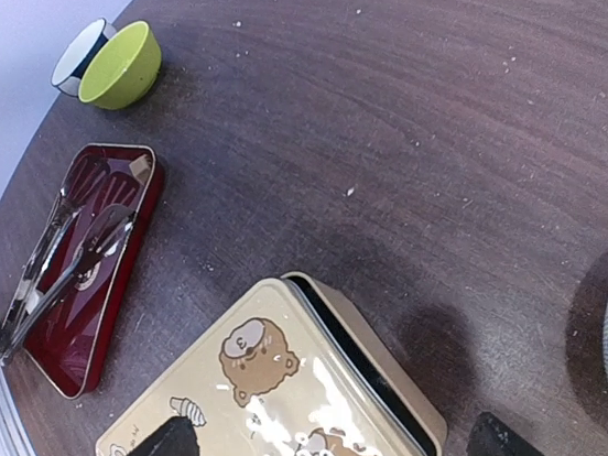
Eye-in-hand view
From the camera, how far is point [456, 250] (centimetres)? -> 19.8 cm.
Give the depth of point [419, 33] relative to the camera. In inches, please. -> 10.2 in.
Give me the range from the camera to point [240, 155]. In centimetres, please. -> 28.7 cm.
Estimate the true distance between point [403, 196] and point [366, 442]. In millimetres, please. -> 144 mm.
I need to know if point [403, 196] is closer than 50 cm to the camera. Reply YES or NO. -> YES.
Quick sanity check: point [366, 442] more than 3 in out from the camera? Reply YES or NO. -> YES.
